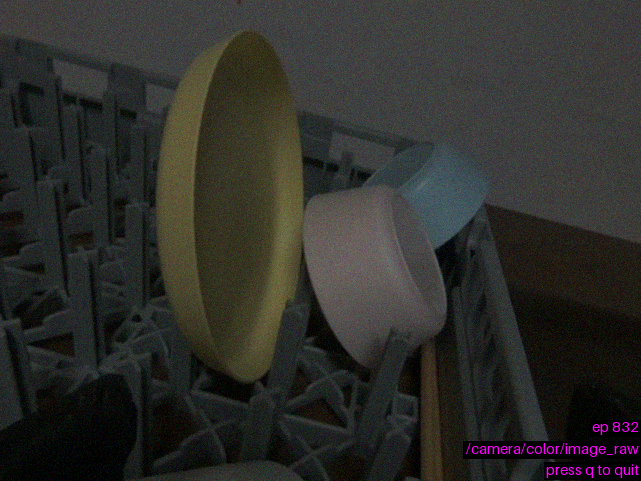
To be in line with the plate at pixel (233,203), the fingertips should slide seven centimetres left.
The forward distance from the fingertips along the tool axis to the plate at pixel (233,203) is eighteen centimetres.
